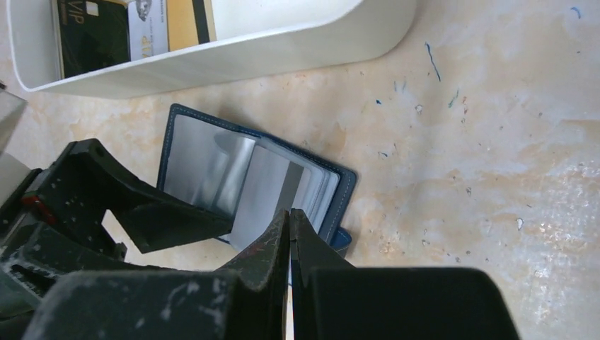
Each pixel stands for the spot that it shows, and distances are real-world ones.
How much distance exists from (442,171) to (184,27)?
24.2 cm

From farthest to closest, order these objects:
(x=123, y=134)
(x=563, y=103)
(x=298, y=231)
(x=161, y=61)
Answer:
(x=123, y=134) > (x=161, y=61) > (x=563, y=103) > (x=298, y=231)

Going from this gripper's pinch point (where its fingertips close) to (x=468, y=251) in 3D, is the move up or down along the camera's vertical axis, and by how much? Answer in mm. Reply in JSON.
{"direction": "down", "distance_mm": 27}

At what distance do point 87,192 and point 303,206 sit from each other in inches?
5.71

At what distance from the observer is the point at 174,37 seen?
0.274 meters

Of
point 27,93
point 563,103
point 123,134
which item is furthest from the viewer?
point 27,93

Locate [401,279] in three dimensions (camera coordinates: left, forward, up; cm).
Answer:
(-1.1, 3.3, -1.2)

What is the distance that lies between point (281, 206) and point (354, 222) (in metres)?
0.054

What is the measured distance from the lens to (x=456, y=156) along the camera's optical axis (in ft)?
0.587

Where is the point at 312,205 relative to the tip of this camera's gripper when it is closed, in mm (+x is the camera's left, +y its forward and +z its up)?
(-12, 63, -3)

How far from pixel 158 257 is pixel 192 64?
22.4 centimetres

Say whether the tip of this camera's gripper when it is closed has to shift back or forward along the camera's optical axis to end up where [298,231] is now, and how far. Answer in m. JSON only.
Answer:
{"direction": "back", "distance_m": 0.039}

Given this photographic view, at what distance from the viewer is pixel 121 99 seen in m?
0.332

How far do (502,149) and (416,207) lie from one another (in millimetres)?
58

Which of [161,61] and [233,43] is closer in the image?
[233,43]

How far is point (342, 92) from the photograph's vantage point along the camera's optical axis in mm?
209

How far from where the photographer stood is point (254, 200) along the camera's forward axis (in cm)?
24.0

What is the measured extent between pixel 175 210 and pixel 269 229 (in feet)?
0.467

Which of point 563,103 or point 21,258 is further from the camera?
point 563,103

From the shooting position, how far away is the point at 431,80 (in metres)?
0.182

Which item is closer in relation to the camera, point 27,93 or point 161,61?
point 161,61

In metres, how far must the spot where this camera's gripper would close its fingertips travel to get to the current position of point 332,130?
0.087

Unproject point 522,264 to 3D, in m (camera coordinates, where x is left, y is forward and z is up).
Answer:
(-0.123, 0.168, -0.051)

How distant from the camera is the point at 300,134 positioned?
22.8cm

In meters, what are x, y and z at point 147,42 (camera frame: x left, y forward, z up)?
(0.146, 0.290, 0.124)

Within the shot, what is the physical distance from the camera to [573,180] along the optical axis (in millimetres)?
154

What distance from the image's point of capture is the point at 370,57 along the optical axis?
19.1 centimetres
